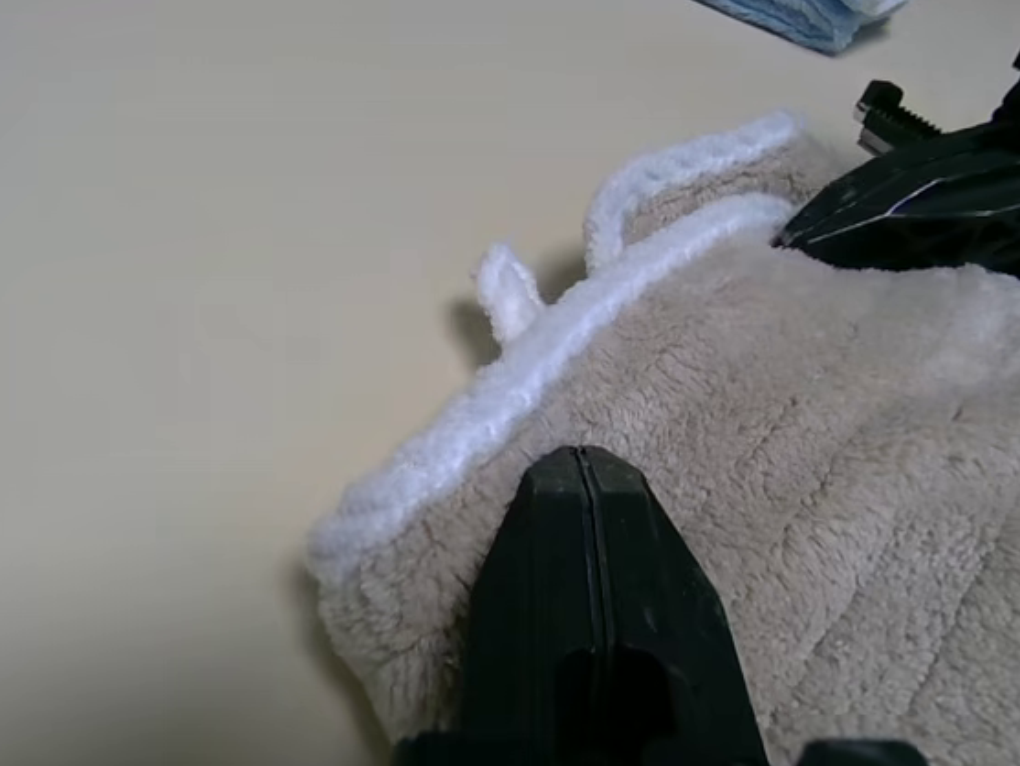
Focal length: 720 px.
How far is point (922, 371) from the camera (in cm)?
18.3
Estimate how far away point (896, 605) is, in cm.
13.9
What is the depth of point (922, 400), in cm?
17.5
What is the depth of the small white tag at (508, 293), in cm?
17.4
